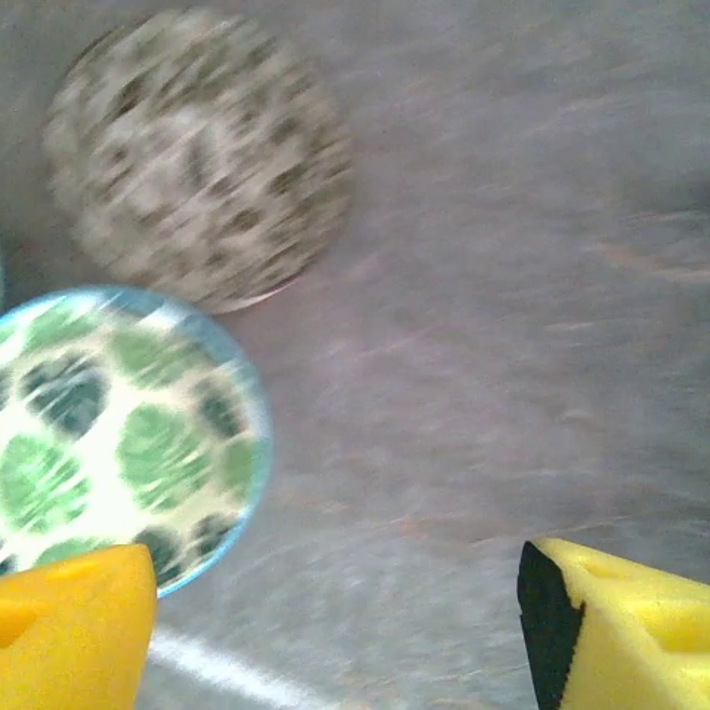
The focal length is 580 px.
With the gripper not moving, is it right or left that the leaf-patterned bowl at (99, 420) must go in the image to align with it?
Right
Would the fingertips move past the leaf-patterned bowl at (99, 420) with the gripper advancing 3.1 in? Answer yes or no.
No
